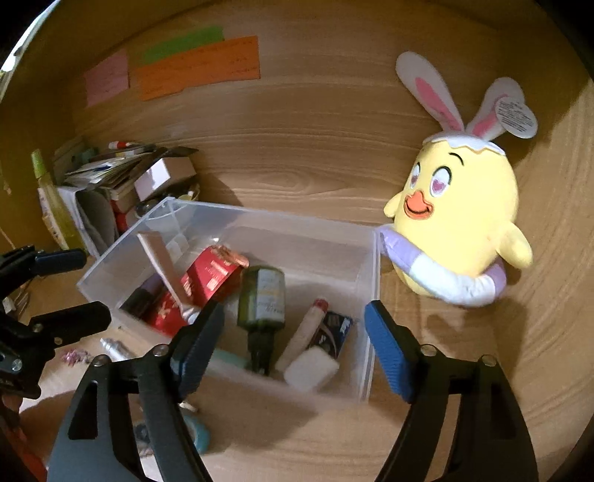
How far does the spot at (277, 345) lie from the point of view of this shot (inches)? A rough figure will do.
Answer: About 8 inches.
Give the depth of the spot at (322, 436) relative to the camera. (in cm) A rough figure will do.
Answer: About 13 centimeters.
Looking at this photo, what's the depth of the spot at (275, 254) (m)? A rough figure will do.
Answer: About 0.26 meters.
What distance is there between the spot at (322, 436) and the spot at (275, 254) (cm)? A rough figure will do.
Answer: About 20 centimeters.
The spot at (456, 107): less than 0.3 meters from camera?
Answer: Yes.
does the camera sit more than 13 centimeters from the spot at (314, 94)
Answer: Yes.
